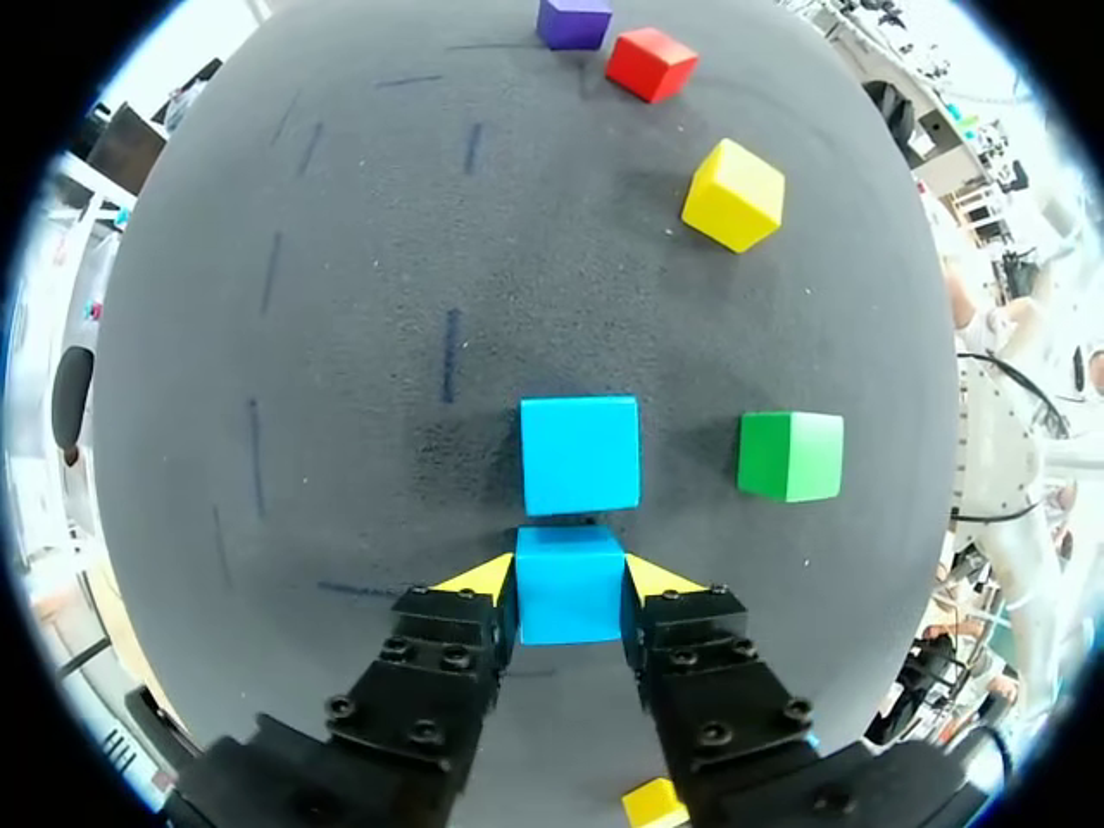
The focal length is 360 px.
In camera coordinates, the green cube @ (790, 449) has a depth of 4.0 in.
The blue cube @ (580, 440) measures 1.2 in across.
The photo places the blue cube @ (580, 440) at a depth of 3.6 in.
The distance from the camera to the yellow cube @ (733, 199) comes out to 4.0 in.
